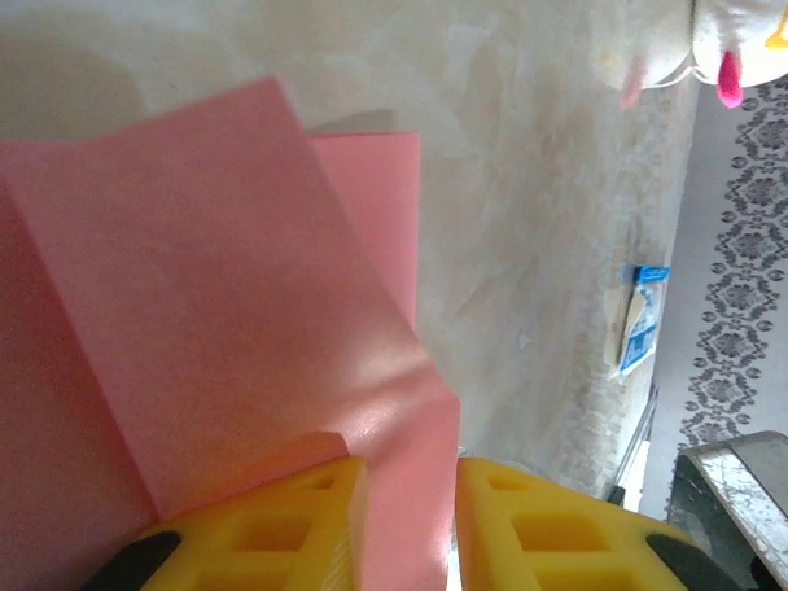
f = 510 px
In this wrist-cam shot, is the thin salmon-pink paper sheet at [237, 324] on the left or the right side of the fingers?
left
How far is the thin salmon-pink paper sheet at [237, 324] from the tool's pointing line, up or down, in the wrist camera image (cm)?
up 3.7 cm
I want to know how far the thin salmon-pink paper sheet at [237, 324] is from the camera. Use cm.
7.1 cm
